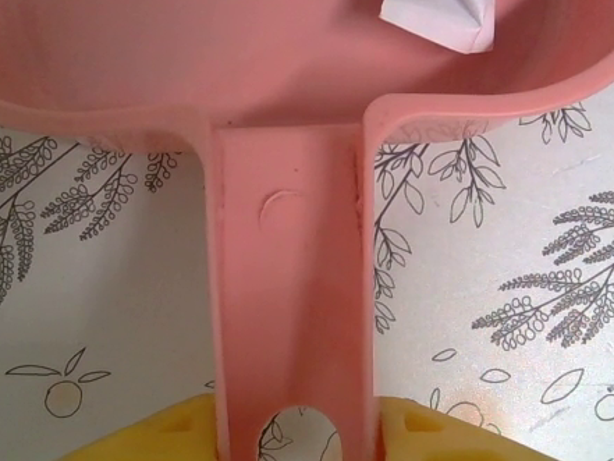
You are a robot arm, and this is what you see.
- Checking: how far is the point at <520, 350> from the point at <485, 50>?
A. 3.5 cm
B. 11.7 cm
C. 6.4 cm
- C. 6.4 cm
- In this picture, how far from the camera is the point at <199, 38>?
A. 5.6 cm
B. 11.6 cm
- B. 11.6 cm
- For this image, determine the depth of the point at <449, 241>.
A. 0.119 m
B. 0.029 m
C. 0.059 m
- A. 0.119 m
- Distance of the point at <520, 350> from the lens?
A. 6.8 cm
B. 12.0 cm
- B. 12.0 cm
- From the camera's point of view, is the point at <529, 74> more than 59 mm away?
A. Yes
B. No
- A. Yes
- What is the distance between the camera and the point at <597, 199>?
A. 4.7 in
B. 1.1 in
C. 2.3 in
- A. 4.7 in
